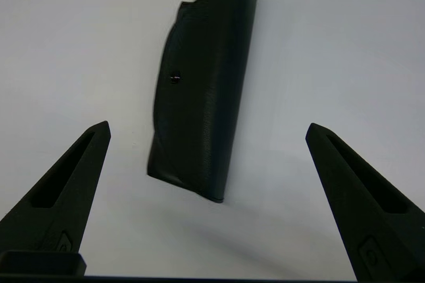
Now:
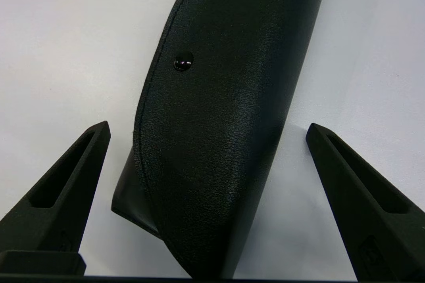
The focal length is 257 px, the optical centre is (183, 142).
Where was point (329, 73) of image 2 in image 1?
[280, 71]
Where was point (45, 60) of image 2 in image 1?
[86, 91]
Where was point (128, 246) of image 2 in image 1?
[164, 205]
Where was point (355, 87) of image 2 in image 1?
[298, 77]
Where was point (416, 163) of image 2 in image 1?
[340, 122]
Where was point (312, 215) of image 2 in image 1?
[277, 166]
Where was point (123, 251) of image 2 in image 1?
[161, 208]
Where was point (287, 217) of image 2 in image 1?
[262, 169]
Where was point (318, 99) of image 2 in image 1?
[274, 90]
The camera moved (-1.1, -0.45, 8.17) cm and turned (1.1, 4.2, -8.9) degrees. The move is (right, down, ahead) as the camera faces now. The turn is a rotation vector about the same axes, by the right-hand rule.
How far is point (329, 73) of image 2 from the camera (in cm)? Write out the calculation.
Same point in image 1: (280, 71)
Lens distortion: small
Without the rotation = (280, 71) rotated by (-1.1, -4.2, 8.9) degrees = (268, 92)
Parallax in x = 268 - 329 = -61 px
Pixels from centre = 268 - 183 = 85 px
Depth = (focal length · move right - pixels from centre · move ahead) / parallax = (257 · (-1.1) - 85 · 8.17) / (-61) = (-282.7 - 694.45) / (-61) = -977.15 / (-61) = 16.0 cm
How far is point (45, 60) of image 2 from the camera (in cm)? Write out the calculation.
Same point in image 1: (86, 91)
Lens distortion: small
Without the rotation = (86, 91) rotated by (-1.1, -4.2, 8.9) degrees = (73, 78)
Parallax in x = 73 - 45 = 28 px
Pixels from centre = 73 - 183 = -110 px
Depth = (focal length · move right - pixels from centre · move ahead) / parallax = (257 · (-1.1) - (-110) · 8.17) / 28 = (-282.7 - (-898.7)) / 28 = 616 / 28 = 22.0 cm
